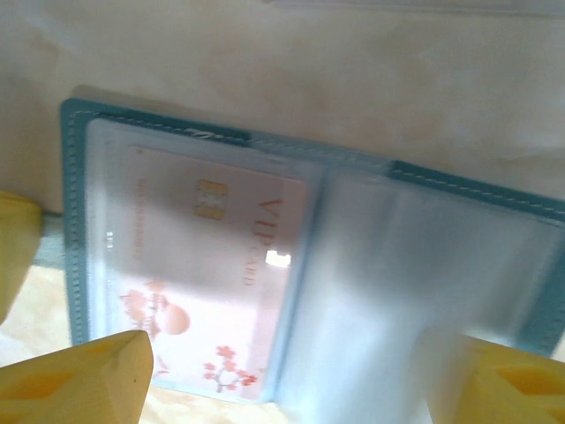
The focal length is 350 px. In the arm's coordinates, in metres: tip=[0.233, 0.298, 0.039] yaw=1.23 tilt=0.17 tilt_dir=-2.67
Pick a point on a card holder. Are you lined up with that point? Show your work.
Card holder: at (283, 267)
Spot straight below the gripper: (292, 302)
Error right in the picture ≈ -0.002 m
Error up in the picture ≈ 0.013 m
Picture right, in the arm's axes = (cos(yaw), sin(yaw)) = (cos(1.23), sin(1.23)) = (0.334, 0.942)
Picture up, in the arm's axes = (-sin(yaw), cos(yaw)) = (-0.942, 0.334)
Move = error right · picture right + error up · picture up = -0.002 · (0.334, 0.942) + 0.013 · (-0.942, 0.334) = (-0.013, 0.002) m
New position = tip + move = (0.233, 0.298) + (-0.013, 0.002) = (0.220, 0.300) m
Distance to move = √((-0.013)² + 0.002²) = 0.013 m
Lined up (within 0.02 m)? 0.013 < 0.02, so yes
